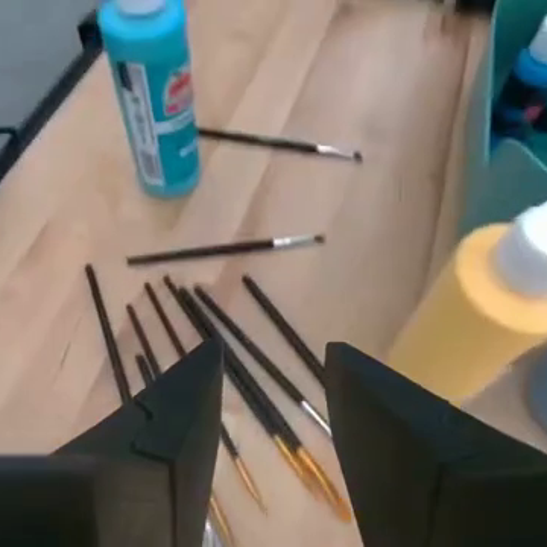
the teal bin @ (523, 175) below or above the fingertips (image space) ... above
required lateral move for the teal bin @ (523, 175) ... right
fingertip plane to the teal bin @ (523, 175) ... 0.157 m
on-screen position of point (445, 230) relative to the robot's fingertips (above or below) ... above
